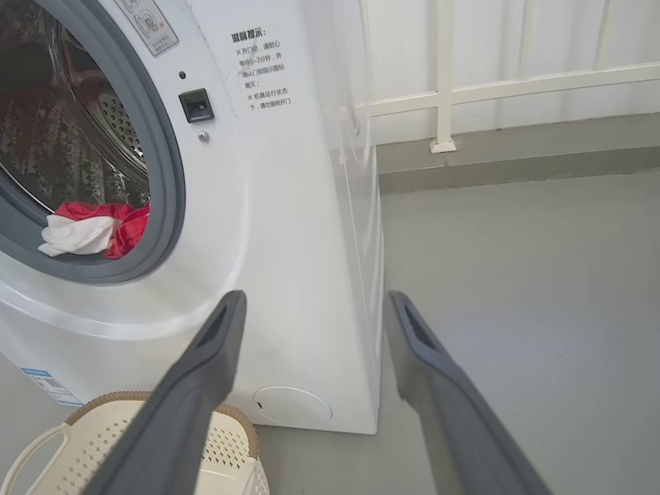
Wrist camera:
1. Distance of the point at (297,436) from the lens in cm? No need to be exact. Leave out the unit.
47
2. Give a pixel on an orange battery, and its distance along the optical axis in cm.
Not in frame.
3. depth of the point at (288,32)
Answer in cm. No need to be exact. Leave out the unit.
19
